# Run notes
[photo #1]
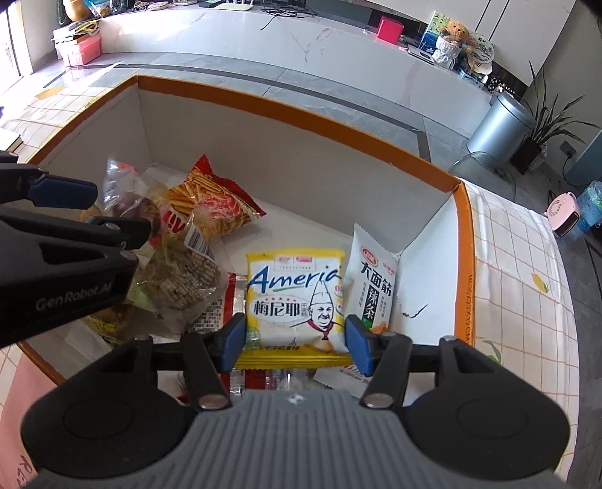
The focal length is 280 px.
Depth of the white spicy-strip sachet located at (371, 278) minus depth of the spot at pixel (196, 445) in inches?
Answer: 7 in more distance.
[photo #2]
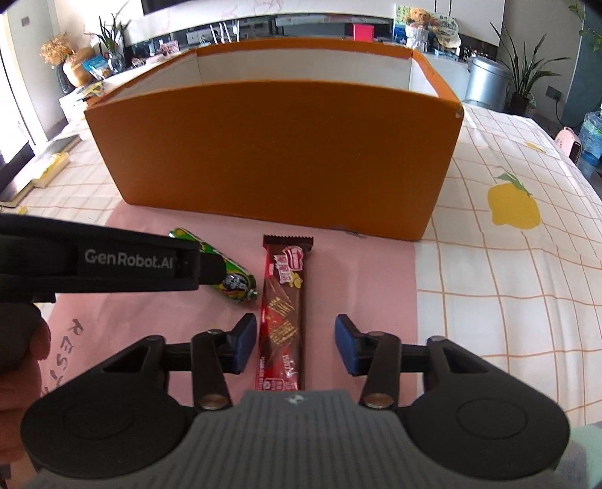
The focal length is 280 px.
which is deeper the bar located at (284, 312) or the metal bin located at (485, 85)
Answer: Looks like the metal bin.
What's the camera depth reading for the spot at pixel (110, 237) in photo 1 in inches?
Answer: 4 in.
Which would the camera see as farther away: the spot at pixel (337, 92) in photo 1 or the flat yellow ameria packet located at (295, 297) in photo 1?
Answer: The spot at pixel (337, 92) in photo 1.
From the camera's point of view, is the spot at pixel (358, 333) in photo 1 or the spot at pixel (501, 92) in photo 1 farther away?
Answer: The spot at pixel (501, 92) in photo 1 is more distant.
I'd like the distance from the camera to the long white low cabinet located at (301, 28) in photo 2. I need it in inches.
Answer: Estimated at 52 in.
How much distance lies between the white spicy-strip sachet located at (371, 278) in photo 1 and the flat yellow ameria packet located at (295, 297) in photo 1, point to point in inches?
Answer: Somewhere around 4 in.
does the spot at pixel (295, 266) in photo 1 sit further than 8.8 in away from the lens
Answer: no
